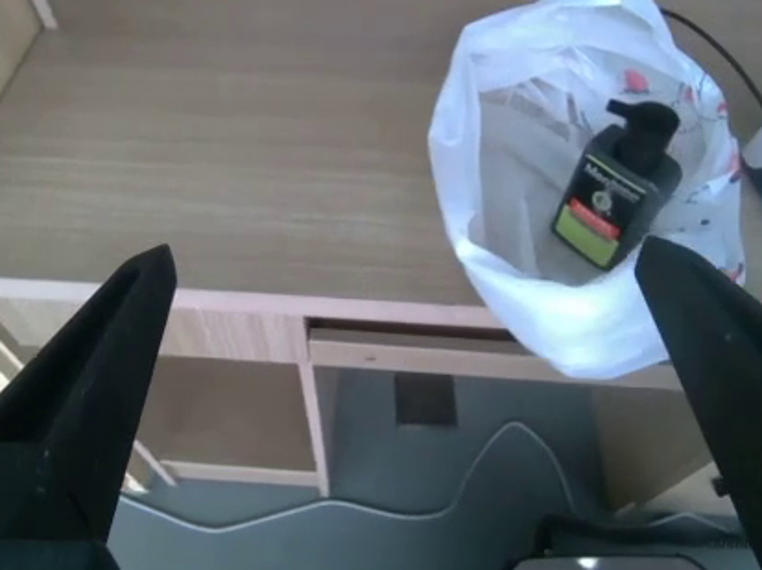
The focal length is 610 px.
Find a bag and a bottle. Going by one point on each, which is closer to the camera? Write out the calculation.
Bag: pixel (571, 52), depth ≈ 55.5 cm
Bottle: pixel (628, 176), depth ≈ 41.5 cm
Depths: 41.5 < 55.5
Closer to the camera: bottle
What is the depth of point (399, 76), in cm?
61.5
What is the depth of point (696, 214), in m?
0.444
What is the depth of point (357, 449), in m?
1.115
